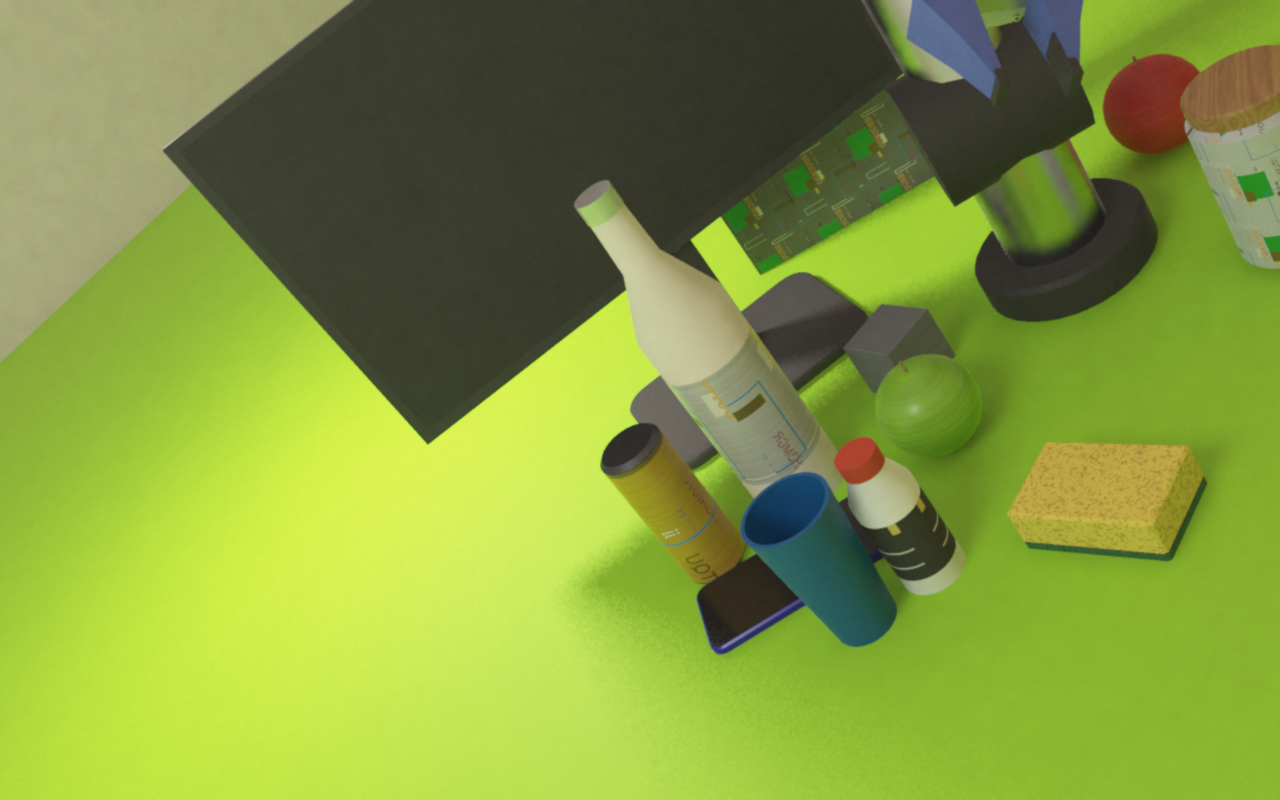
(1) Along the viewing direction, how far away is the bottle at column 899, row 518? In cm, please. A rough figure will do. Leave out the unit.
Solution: 88
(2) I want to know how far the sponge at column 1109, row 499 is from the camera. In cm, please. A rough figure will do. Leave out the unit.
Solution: 84
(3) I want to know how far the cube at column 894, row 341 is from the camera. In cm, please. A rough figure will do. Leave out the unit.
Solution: 107
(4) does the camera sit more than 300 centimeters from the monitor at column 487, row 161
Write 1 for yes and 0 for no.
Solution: 0
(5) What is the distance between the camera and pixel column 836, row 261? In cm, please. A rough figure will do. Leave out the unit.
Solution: 132
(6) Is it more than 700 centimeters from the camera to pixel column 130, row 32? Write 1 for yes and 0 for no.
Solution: 0
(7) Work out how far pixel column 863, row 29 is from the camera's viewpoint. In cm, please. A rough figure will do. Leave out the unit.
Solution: 117
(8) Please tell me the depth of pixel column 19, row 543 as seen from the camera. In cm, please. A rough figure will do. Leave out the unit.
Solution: 214
